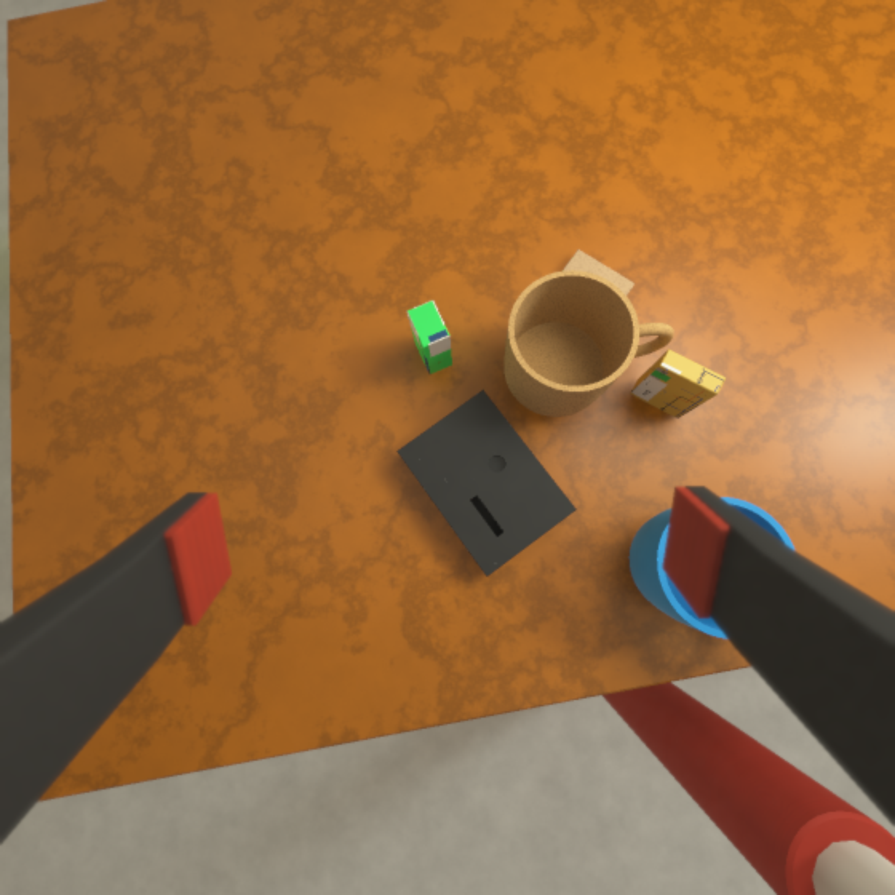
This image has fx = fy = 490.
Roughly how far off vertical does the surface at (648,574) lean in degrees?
2
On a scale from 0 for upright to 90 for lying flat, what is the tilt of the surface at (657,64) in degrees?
90
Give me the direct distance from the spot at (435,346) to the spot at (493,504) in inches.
5.4
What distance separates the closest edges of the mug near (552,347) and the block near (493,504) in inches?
0.9
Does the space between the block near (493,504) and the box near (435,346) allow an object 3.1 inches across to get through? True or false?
False.
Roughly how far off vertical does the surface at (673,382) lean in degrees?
1
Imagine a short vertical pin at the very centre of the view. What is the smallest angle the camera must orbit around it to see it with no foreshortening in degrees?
79
